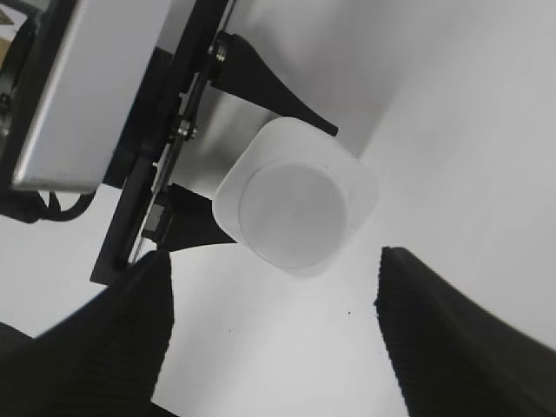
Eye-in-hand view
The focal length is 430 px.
the spot at 298,235 distance from lens	13.8 cm
camera-to-spot at 281,261 distance	14.0 cm
the spot at 284,258 or the spot at 516,343 farther away	the spot at 284,258
range the spot at 198,378 to the spot at 290,72	21.5 cm
extra camera distance the spot at 198,378 compared to the spot at 290,72	5.1 cm
camera range to the spot at 146,201	19.5 cm
